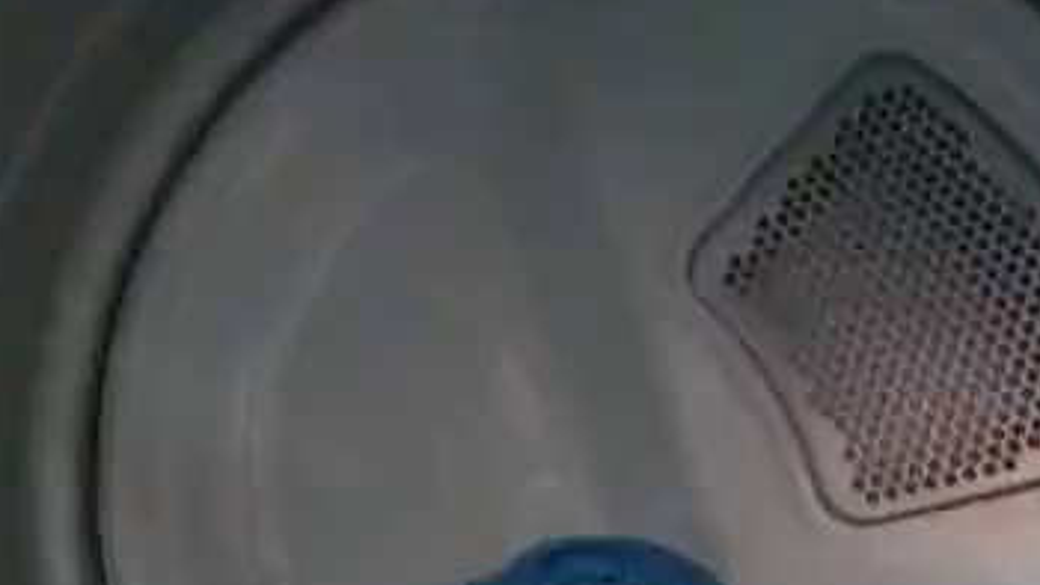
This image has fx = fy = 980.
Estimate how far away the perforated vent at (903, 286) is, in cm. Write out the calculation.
True span ≈ 20.6 cm
Endpoints: (807, 129), (1025, 483)
Span in pixels = √((1025 - 807)² + (483 - 129)²) = 416 px
Depth = focal length × true span / span in pixels = 980 × 20.6 / 416 = 48.5 cm
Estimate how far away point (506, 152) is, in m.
0.522
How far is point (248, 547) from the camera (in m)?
0.547
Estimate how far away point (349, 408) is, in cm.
54.2
